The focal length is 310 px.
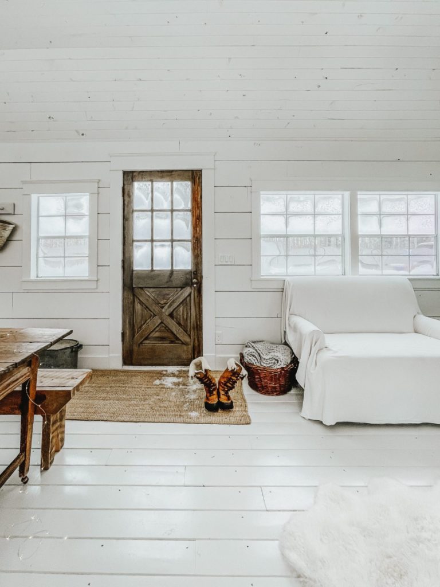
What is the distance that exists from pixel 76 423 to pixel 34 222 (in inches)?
86.1

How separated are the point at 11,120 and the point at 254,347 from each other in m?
3.08

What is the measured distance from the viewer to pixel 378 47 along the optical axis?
2.29 meters

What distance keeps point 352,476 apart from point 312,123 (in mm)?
2844

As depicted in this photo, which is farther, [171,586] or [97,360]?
[97,360]

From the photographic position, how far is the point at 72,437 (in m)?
1.80

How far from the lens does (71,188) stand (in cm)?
309

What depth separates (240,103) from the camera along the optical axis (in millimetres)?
2684

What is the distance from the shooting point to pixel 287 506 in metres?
1.27

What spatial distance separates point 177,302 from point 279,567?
7.64 feet

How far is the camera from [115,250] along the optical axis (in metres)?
3.09

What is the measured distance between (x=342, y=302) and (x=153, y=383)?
1.81m

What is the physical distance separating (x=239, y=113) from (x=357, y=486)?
289 cm

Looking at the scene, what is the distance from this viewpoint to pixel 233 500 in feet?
4.29

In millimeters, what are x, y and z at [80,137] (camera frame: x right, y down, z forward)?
(-1374, -1532, 3021)

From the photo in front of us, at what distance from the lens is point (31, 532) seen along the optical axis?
114 cm

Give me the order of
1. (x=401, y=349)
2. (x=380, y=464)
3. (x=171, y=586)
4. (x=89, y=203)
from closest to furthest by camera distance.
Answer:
(x=171, y=586) < (x=380, y=464) < (x=401, y=349) < (x=89, y=203)

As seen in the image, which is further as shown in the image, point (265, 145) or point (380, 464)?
point (265, 145)

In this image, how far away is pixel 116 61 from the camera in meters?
2.37

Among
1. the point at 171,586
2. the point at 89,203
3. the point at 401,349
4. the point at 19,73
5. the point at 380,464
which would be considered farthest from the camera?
the point at 89,203

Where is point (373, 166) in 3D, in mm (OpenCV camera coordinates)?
(1534, -1271, 3072)

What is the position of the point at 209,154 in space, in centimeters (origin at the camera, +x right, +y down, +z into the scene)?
(-11, -138, 304)

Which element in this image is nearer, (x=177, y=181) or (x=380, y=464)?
(x=380, y=464)
